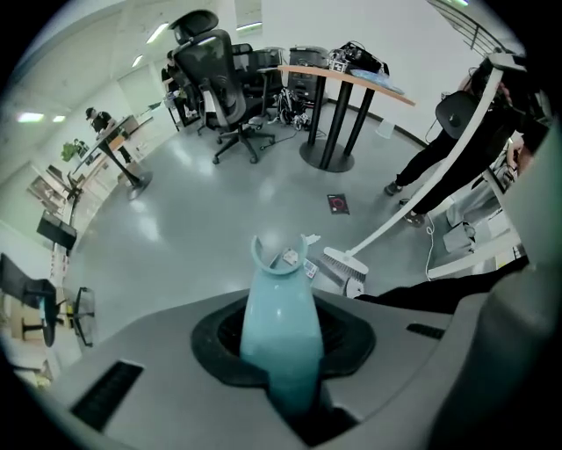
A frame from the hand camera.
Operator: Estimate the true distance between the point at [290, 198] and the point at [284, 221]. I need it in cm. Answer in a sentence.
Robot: The actual distance between the point at [290, 198] and the point at [284, 221] is close to 20.7 cm.
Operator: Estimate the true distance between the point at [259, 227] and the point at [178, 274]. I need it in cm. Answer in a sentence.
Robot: The actual distance between the point at [259, 227] and the point at [178, 274] is close to 66.5 cm.
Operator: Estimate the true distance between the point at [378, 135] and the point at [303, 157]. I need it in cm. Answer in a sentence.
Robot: The actual distance between the point at [378, 135] and the point at [303, 157] is close to 155.6 cm.
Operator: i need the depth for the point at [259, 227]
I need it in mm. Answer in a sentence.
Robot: From the viewpoint of this photo, the point at [259, 227] is 906 mm away.
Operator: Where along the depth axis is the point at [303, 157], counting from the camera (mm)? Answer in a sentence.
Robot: The point at [303, 157] lies at roughly 1241 mm from the camera.
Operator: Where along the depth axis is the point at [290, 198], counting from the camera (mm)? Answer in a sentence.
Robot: The camera sees the point at [290, 198] at a depth of 1015 mm.
